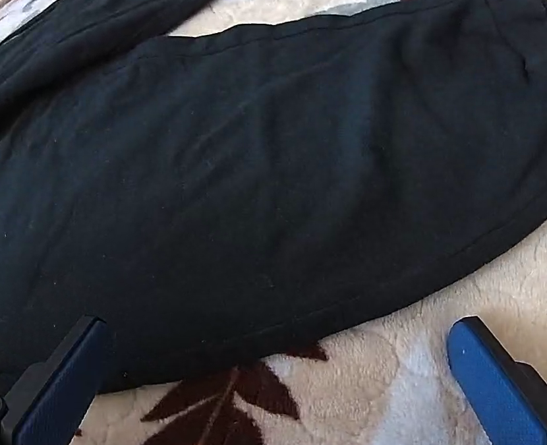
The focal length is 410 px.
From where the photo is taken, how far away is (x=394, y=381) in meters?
0.10

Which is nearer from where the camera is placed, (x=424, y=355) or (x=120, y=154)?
(x=424, y=355)

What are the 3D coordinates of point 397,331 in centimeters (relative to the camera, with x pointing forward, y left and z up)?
(11.2, -3.6, -3.2)

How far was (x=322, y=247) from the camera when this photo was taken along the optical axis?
5.06 inches

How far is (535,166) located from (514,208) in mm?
20

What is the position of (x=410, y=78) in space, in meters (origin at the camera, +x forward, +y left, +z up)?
(0.160, -0.059, 0.062)

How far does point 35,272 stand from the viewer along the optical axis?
145 millimetres

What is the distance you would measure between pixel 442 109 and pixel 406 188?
0.04 metres

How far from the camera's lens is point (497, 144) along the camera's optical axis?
0.430ft

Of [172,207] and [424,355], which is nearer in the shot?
[424,355]

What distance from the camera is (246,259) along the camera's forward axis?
0.426 ft

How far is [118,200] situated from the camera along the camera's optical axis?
0.498 feet

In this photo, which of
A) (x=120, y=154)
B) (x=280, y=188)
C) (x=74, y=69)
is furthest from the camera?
(x=74, y=69)

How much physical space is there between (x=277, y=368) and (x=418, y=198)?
7.1cm

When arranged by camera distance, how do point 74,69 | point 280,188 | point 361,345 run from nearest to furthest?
point 361,345 → point 280,188 → point 74,69

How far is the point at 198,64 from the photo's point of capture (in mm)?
199

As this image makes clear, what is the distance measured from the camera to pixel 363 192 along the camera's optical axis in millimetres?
135

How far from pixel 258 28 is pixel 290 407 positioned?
0.19m

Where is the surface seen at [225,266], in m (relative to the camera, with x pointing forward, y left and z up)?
(0.130, 0.015, -0.014)

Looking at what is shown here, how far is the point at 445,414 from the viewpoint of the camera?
3.76 inches

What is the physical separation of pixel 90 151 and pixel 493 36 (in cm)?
19.8

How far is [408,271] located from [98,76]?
0.19 metres

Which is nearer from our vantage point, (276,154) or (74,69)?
(276,154)
